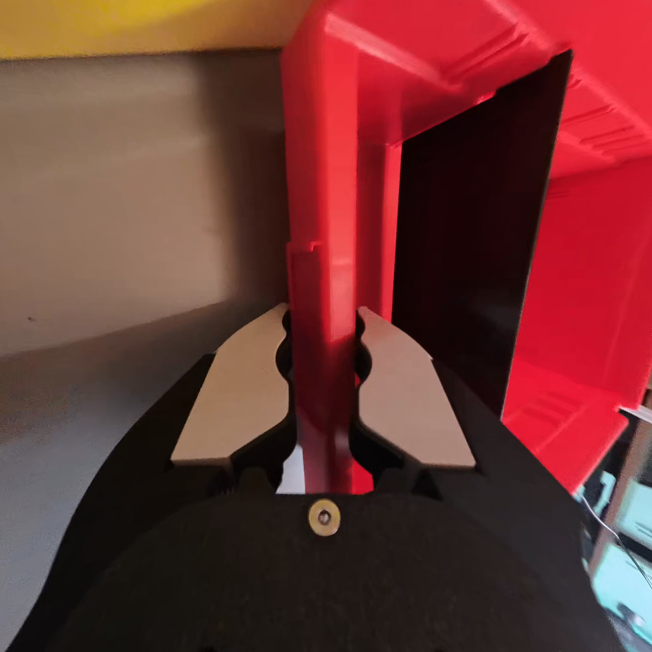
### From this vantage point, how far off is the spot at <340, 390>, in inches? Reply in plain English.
The spot at <340, 390> has a depth from the camera of 4.3 inches.

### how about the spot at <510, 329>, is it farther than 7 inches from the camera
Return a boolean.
false

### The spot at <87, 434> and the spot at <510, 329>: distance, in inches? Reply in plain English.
The distance of the spot at <87, 434> from the spot at <510, 329> is about 7.1 inches.

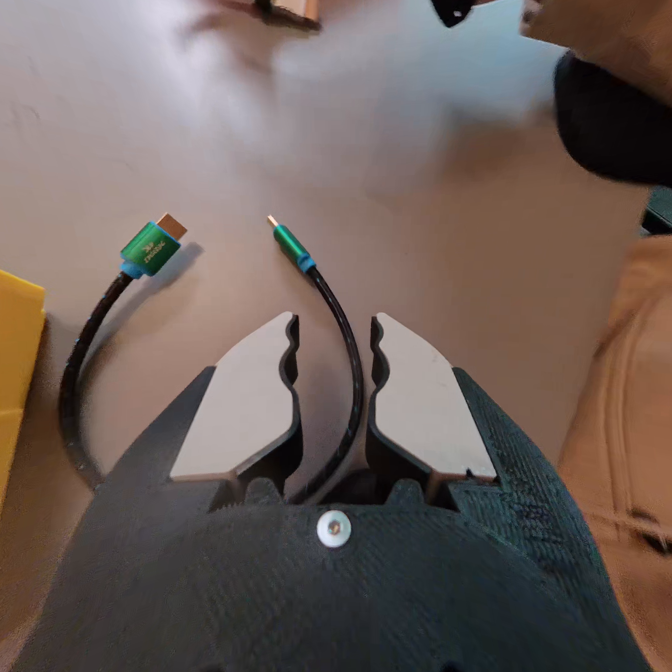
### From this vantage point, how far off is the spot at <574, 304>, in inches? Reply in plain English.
The spot at <574, 304> has a depth from the camera of 8.4 inches.

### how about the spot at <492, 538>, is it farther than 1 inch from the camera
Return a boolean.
true

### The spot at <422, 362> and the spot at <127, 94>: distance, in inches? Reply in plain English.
The distance of the spot at <422, 362> from the spot at <127, 94> is about 10.5 inches.

